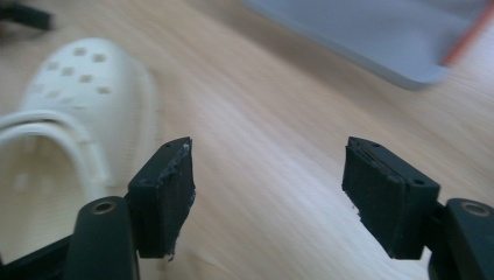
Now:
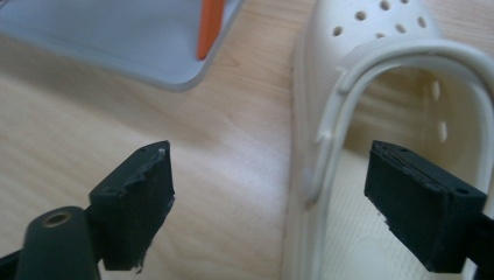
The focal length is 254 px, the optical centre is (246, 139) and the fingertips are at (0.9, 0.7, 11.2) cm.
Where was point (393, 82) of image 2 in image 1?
out of view
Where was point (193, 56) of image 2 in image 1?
[433, 62]
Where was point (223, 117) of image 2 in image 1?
[456, 124]
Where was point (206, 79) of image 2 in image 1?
[441, 86]
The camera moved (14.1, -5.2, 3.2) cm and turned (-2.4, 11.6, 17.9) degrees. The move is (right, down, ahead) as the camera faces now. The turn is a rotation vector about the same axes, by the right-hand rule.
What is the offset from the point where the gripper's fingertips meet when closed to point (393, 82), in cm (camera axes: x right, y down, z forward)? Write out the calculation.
In image 1: out of view, so can't triangulate
Estimated depth ≈ 20.3 cm
Right of the camera = (x - centre x) · depth / focal length = (393 - 246) · 20.3 / 254 = 11.7 cm
Down from the camera = (y - centre y) · depth / focal length = (82 - 139) · 20.3 / 254 = -4.6 cm
From the fingertips = (right, down, depth) - fingertips = (11.7, -4.6, 20.3) - (0.9, 0.7, 11.2) = (10.8, -5.3, 9.1) cm
If I closed now, would that point be between the fingertips? no
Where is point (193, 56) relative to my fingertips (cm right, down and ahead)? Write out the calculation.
In image 1: (433, 62)
Lens distortion: small
With the camera's turn undone = (433, 62) rotated by (2.4, -11.6, -17.9) degrees = (336, 17)
Parallax in x = 336 - 193 = 143 px
Pixels from centre = 336 - 246 = 90 px
Depth = (focal length · move right - pixels from centre · move ahead) / parallax = (254 · 14.1 - 90 · 3.2) / 143 = (3581.4 - 288) / 143 = 3293.4 / 143 = 23.0 cm
Right of the camera = (x - centre x) · depth / focal length = (193 - 246) · 23.0 / 254 = -4.8 cm
Down from the camera = (y - centre y) · depth / focal length = (56 - 139) · 23.0 / 254 = -7.5 cm
From the fingertips = (right, down, depth) - fingertips = (-4.8, -7.5, 23.0) - (0.9, 0.7, 11.2) = (-5.7, -8.2, 11.8) cm
If I closed now, would that point be between the fingertips? no
